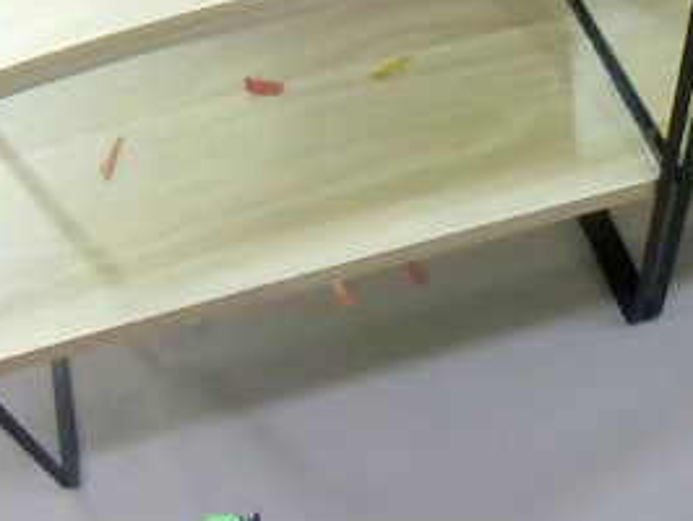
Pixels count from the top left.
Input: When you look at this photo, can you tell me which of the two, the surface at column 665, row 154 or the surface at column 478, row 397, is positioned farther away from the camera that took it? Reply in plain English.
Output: In terms of distance to the camera, between the surface at column 665, row 154 and the surface at column 478, row 397 the larger belongs to the surface at column 478, row 397.
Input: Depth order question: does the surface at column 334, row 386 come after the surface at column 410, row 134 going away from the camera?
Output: Yes
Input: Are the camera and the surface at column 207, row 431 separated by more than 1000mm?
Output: No
